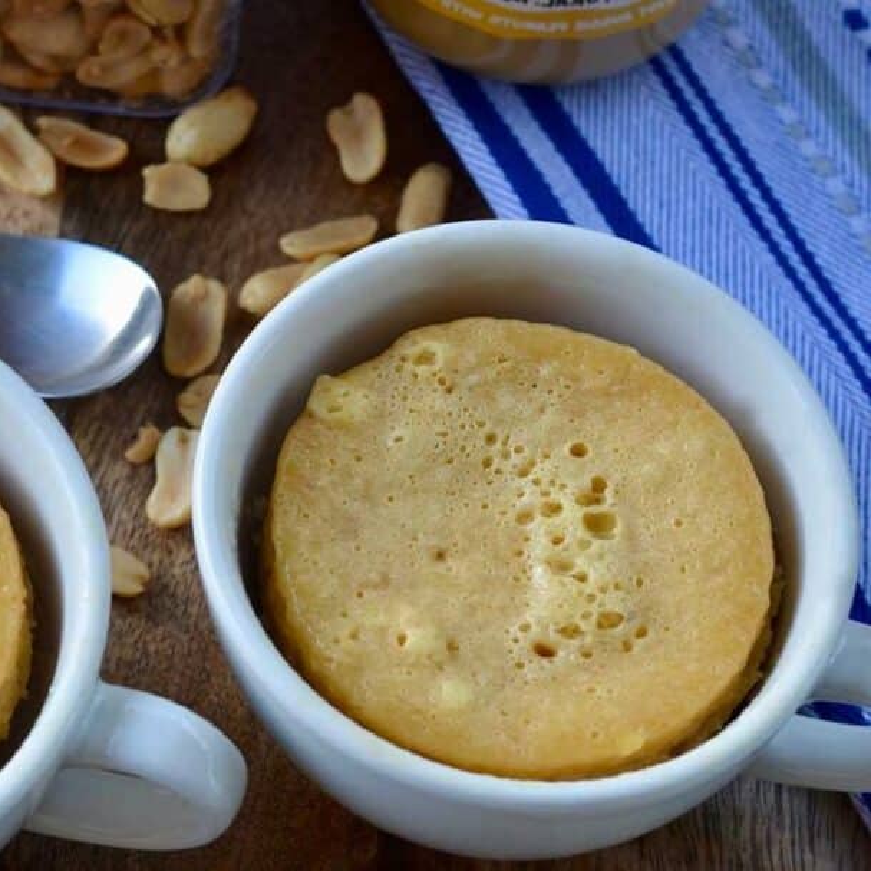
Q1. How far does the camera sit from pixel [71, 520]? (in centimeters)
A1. 39.8 cm.

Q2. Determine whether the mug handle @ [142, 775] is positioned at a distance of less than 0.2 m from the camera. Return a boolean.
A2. False

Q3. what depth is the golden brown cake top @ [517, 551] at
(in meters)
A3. 0.403 m.

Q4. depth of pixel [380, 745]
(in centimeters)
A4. 38.3 cm.

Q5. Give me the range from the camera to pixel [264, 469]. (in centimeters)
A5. 42.4 cm.

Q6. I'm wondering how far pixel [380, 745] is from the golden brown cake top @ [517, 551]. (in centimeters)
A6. 3.6 cm.

